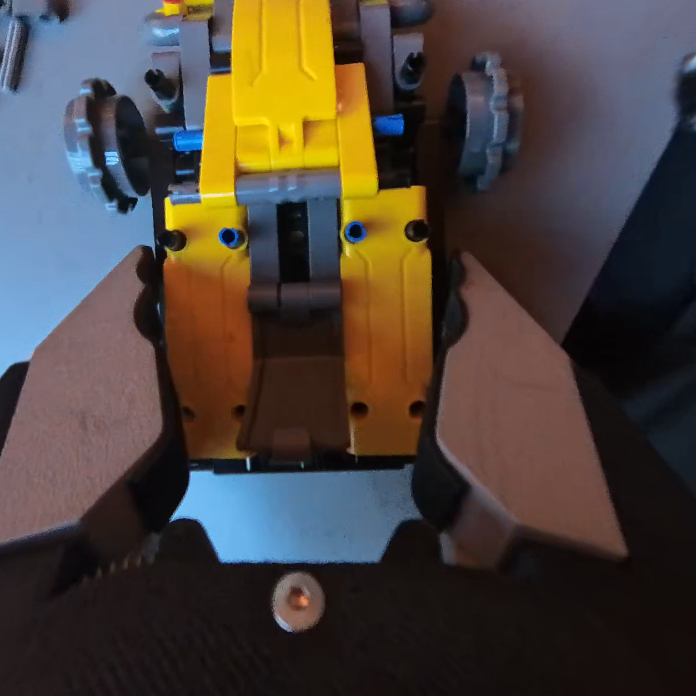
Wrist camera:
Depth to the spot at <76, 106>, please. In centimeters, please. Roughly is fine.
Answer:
Roughly 11 cm
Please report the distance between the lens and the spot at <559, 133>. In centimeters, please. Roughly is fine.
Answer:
Roughly 15 cm
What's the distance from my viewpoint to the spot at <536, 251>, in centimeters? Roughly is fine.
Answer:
Roughly 16 cm
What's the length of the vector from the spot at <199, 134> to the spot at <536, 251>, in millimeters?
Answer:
Roughly 119 mm
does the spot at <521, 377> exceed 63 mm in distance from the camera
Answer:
Yes
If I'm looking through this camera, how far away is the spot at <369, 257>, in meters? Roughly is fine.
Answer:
Roughly 0.12 m
